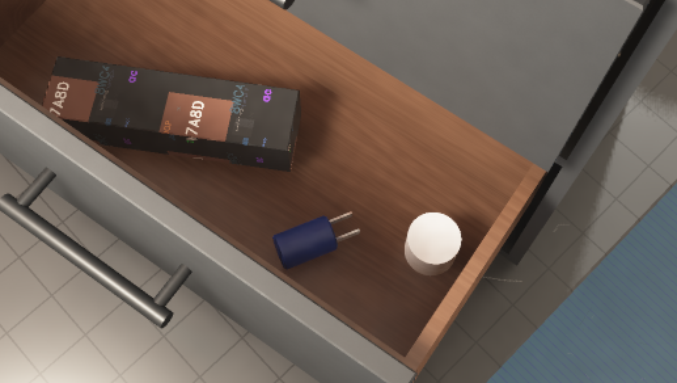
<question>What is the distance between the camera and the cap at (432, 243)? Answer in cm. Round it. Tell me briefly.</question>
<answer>58 centimetres, roughly.</answer>
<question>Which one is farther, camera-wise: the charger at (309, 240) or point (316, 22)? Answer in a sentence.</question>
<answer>I think the charger at (309, 240).</answer>
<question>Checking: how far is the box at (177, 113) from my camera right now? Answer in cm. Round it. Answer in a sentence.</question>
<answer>It's about 60 centimetres away.</answer>
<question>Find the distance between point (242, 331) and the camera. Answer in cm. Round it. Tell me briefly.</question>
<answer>Roughly 60 centimetres from the viewpoint.</answer>
